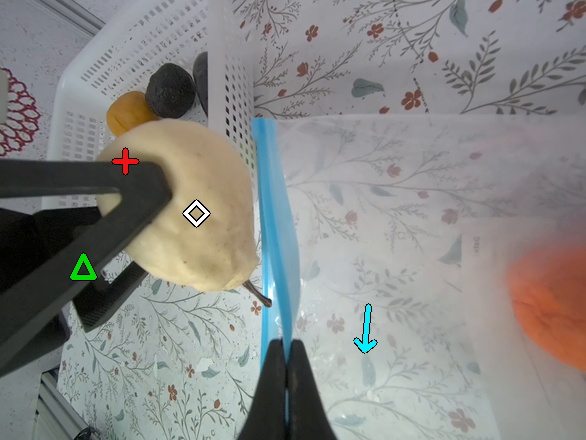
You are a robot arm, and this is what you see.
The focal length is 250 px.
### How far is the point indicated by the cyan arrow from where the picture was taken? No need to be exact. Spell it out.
twenty-two centimetres

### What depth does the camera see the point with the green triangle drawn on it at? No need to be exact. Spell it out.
eight centimetres

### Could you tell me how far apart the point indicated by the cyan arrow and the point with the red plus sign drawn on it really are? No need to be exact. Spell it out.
twenty-two centimetres

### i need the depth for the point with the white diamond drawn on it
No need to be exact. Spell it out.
ten centimetres

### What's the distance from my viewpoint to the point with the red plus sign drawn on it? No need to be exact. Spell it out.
nine centimetres

